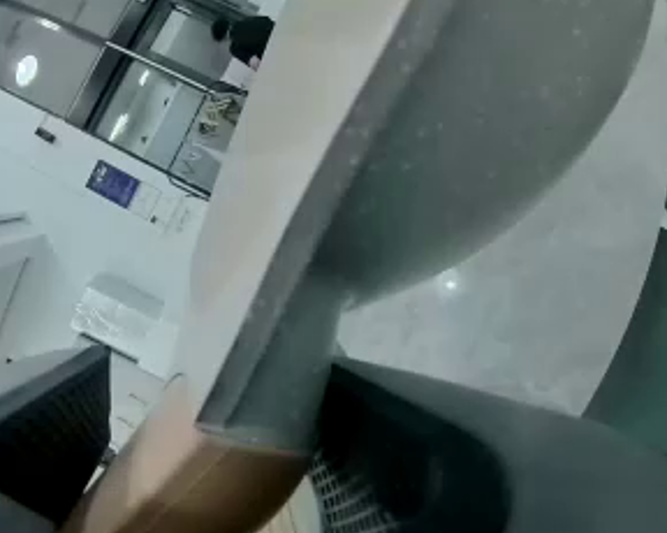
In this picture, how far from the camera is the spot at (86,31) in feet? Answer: 7.2 feet
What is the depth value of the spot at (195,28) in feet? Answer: 8.4 feet
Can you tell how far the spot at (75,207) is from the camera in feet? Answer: 7.7 feet
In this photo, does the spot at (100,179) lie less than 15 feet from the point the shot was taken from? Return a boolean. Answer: true
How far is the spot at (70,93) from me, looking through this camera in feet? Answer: 7.6 feet
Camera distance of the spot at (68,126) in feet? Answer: 7.1 feet
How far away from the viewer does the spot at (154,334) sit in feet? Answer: 8.1 feet
